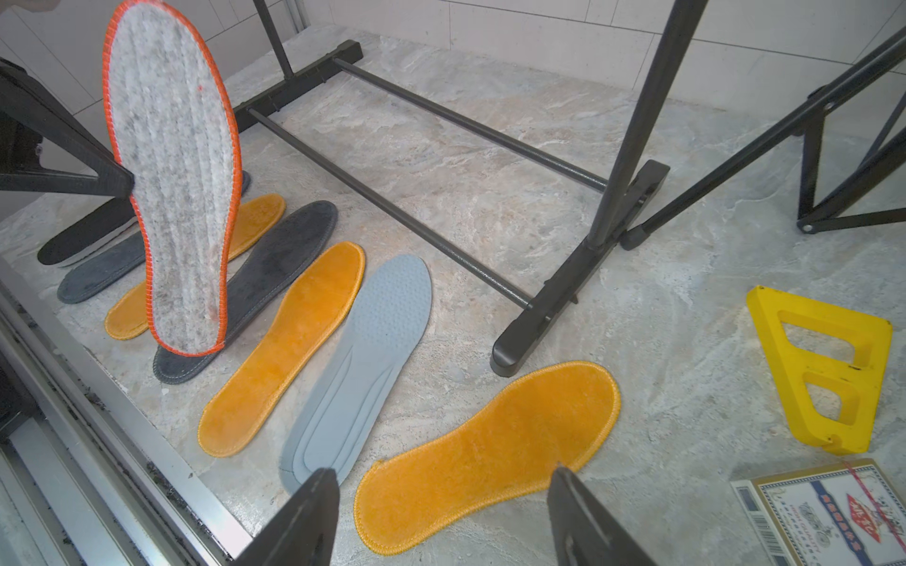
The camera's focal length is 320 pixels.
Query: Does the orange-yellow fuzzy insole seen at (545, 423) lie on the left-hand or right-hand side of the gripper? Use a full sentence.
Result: The lateral correction needed for the orange-yellow fuzzy insole seen at (545, 423) is to the right.
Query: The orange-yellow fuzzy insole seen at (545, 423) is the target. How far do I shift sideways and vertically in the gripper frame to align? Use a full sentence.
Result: In the gripper's frame, pointing the fingers straight at the orange-yellow fuzzy insole seen at (545, 423) calls for a shift of 3.5 in right and 4.7 in down.
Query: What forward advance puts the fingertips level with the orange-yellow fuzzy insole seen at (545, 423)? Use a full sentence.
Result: The orange-yellow fuzzy insole seen at (545, 423) lies ahead of the gripper tips, along the gripper axis, by 5.3 in.
